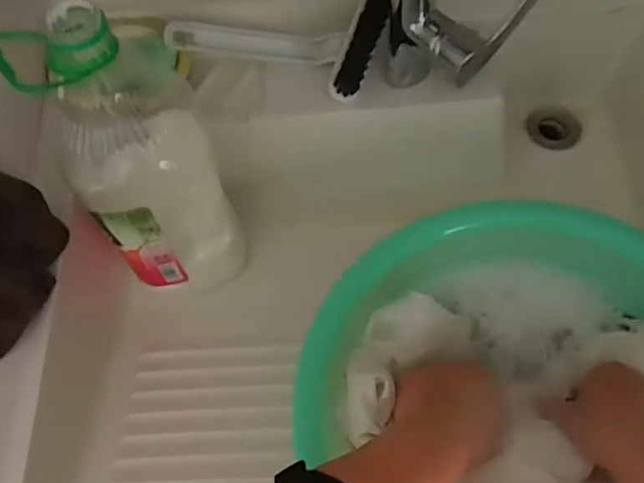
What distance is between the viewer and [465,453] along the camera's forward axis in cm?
39.1

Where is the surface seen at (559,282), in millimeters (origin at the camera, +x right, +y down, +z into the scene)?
(210, 37, 517)

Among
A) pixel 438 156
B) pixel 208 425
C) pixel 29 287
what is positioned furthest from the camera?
pixel 438 156

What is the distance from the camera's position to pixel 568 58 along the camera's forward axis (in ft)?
2.174

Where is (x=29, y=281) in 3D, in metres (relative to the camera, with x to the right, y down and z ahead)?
(-0.238, 0.033, 0.489)

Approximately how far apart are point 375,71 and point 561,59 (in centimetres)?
22.4

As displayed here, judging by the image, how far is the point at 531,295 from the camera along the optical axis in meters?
0.524

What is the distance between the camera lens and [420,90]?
0.614m

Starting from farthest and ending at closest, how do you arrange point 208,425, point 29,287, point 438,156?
1. point 438,156
2. point 208,425
3. point 29,287

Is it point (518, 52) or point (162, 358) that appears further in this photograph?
point (518, 52)

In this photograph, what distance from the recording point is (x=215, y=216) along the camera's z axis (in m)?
0.534

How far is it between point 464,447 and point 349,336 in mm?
136

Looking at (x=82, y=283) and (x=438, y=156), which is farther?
(x=438, y=156)

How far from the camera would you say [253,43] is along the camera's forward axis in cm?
59.7

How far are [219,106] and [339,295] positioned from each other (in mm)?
243

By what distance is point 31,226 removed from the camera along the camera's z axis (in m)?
0.497

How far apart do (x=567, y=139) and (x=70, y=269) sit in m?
0.550

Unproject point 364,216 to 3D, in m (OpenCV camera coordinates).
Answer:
(0.048, -0.028, 0.672)

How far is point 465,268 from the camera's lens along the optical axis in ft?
1.723

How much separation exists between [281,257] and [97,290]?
201 millimetres

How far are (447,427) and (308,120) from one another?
360mm

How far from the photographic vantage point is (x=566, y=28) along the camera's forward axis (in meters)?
0.651

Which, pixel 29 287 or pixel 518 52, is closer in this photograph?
pixel 29 287
